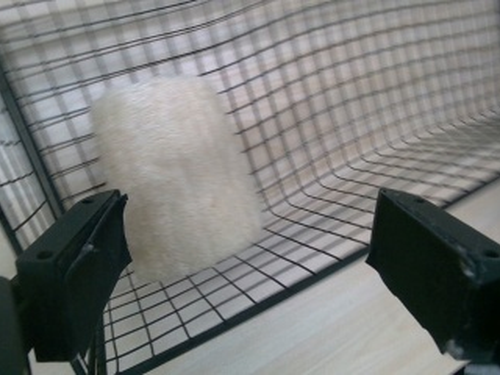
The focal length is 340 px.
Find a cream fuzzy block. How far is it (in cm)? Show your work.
Position in the image: (172, 160)
Edges: (148, 81), (206, 266)
Apparent span = √((206 − 148)² + (266 − 81)²) = 194 px
Real span ≈ 7.5 cm
Distance from the camera = focal length × real span / apparent span = 340 × 7.5 / 194 = 13.1 cm
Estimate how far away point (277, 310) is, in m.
0.225
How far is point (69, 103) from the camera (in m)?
0.169
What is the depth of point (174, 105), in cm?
13.2
